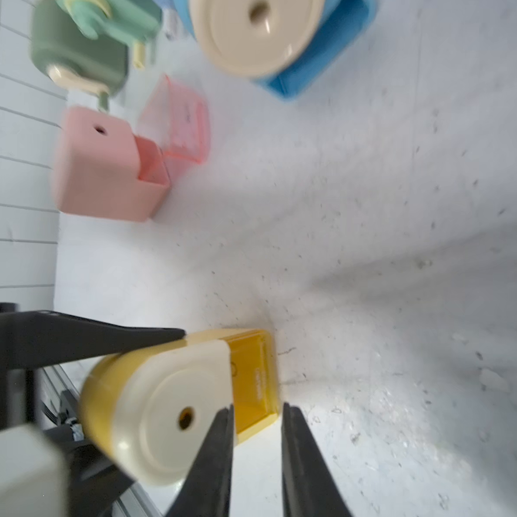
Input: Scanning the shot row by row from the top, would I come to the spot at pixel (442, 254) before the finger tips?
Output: yes
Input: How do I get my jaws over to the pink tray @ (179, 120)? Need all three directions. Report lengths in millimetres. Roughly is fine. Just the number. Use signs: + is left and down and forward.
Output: 58, -75, 163
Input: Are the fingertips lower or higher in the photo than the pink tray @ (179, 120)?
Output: lower
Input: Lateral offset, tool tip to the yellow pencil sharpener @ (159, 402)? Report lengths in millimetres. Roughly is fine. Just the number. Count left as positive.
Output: 39
